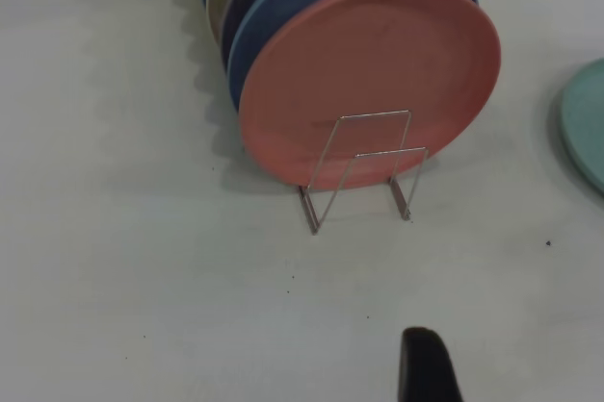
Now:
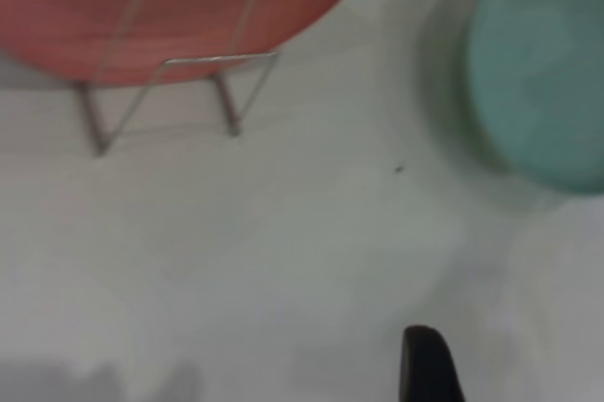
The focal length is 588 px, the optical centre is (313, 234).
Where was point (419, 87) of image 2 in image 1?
[559, 181]
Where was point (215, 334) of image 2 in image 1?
[393, 359]
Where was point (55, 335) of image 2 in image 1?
[283, 349]
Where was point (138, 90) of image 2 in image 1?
[334, 190]
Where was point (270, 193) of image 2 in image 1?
[433, 260]
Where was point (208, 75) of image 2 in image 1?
[384, 180]
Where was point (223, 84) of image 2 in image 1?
[395, 184]
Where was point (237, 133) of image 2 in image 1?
[407, 217]
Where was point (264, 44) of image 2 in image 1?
[423, 153]
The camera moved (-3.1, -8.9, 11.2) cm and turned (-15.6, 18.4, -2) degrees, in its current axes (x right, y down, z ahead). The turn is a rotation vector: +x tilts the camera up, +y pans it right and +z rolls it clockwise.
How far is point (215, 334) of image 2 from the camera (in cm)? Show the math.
Same point in image 1: (393, 359)
Lens distortion: small
Corrected for the turn = (393, 359) rotated by (15.6, -18.4, 2) degrees = (200, 195)
Disparity in y = 195 − 334 = -139 px
Pixels from centre = 195 − 234 = -39 px
Depth = (focal length × move down − pixels from centre × move ahead) ÷ disparity = (588 × (-8.9) − (-39) × 11.2) ÷ (-139) = (-5233.2 − (-436.8)) ÷ (-139) = -4796.4 ÷ (-139) = 34.5 cm
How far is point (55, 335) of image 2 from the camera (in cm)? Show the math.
Same point in image 1: (283, 349)
Lens distortion: small
Corrected for the turn = (283, 349) rotated by (15.6, -18.4, 2) degrees = (83, 184)
Disparity in y = 184 − 335 = -151 px
Pixels from centre = 184 − 234 = -50 px
Depth = (focal length × move down − pixels from centre × move ahead) ÷ disparity = (588 × (-8.9) − (-50) × 11.2) ÷ (-151) = (-5233.2 − (-560)) ÷ (-151) = -4673.2 ÷ (-151) = 30.9 cm
